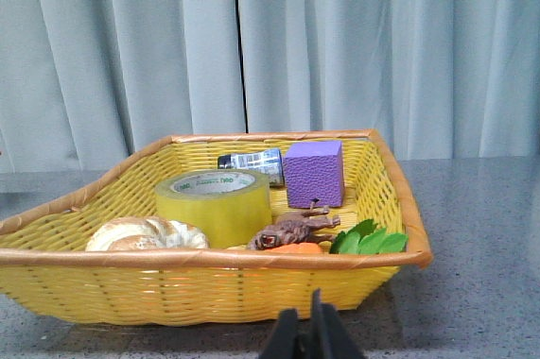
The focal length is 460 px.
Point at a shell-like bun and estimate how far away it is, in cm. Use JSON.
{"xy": [123, 233], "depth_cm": 33.2}
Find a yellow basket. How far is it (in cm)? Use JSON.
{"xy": [171, 287], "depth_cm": 27.1}
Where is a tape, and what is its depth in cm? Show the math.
Pixel: (223, 202)
Endpoints: (157, 210), (270, 207)
Span in the image = √((270 - 157)² + (210 - 207)²) = 113 px
Real span ≈ 10.5 cm
Distance from the camera = focal length × real span / span in the image = 460 × 10.5 / 113 = 42.7 cm
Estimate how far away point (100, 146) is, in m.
0.77
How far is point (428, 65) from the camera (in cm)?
70.9
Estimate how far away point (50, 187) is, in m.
0.69
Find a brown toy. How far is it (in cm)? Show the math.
Pixel: (295, 226)
Endpoints: (260, 231), (340, 220)
Span in the image = √((340 - 260)² + (231 - 220)²) = 81 px
Real span ≈ 6.6 cm
Distance from the camera = focal length × real span / span in the image = 460 × 6.6 / 81 = 37.5 cm
